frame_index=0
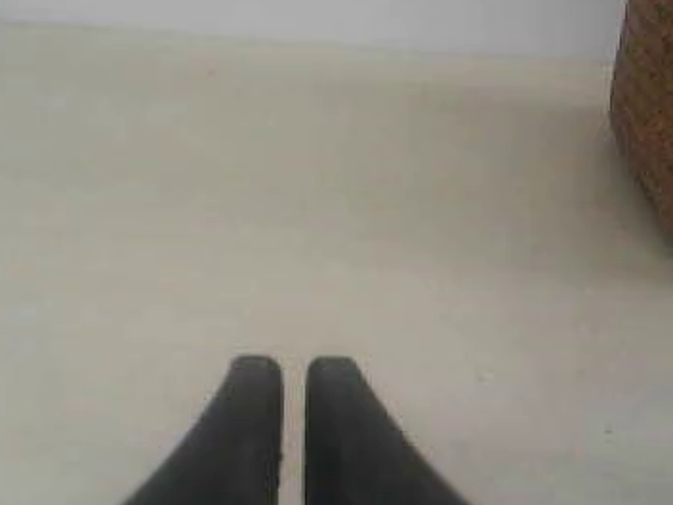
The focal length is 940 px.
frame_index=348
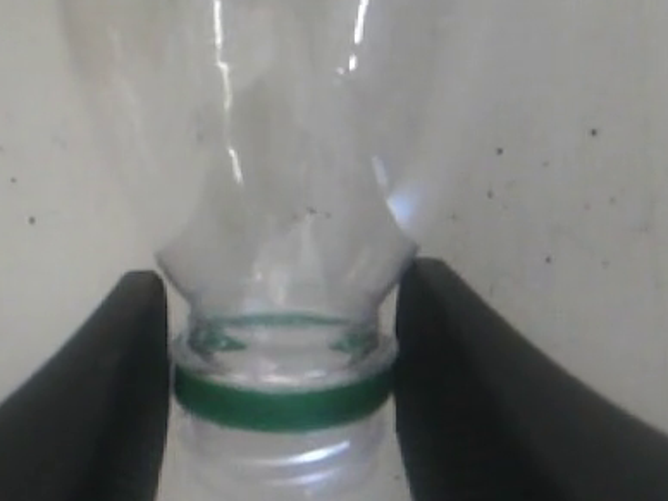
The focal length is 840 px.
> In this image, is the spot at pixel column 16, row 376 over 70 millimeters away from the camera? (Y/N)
Y.
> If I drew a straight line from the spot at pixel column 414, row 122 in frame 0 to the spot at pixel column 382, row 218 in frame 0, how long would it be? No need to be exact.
They're about 114 millimeters apart.
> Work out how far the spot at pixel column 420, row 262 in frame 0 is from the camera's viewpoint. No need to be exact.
Approximately 459 millimeters.
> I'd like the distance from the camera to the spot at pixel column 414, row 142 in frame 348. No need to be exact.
133 millimeters from the camera.
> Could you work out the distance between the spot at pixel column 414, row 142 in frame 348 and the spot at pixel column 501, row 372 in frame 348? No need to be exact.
I get 51 millimeters.
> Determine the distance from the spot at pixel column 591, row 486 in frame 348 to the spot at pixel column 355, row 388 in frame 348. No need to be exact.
Roughly 47 millimeters in a straight line.
